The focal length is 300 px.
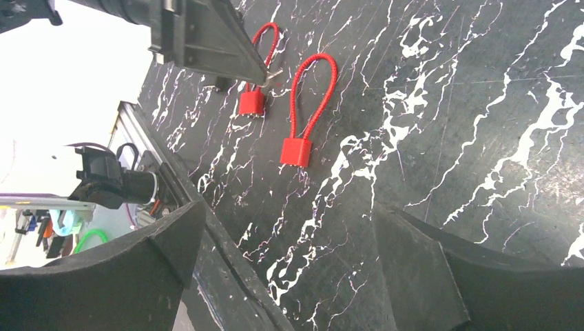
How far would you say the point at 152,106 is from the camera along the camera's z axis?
65.3 cm

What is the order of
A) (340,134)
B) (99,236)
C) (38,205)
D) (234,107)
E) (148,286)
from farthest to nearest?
(99,236)
(38,205)
(234,107)
(340,134)
(148,286)

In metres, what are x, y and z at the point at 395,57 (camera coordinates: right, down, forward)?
(0.104, -0.112, 0.300)

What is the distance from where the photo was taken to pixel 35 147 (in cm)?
41.7

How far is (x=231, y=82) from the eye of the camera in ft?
1.559

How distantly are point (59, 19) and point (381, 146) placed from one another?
32.4cm

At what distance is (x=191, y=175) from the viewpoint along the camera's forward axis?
515mm

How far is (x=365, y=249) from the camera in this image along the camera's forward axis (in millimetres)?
294

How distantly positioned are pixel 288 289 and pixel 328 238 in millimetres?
84

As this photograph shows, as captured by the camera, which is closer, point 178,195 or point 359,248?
point 359,248

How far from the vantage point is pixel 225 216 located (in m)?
0.440

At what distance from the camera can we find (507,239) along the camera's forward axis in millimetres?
222

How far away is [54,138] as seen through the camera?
70.9cm

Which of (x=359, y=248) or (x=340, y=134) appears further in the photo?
(x=340, y=134)

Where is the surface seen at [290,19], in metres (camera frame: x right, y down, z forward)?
(-0.003, -0.204, 0.407)

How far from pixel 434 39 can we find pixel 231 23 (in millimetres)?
190

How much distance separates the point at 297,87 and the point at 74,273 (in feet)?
1.135

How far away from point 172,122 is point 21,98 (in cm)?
35.2

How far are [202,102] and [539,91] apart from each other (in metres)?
0.460

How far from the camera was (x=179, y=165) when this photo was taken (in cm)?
54.5

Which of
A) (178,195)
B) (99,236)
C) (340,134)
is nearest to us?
(340,134)

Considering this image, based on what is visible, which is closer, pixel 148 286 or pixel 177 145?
pixel 148 286

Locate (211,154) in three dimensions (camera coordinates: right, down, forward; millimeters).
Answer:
(-132, -22, 485)
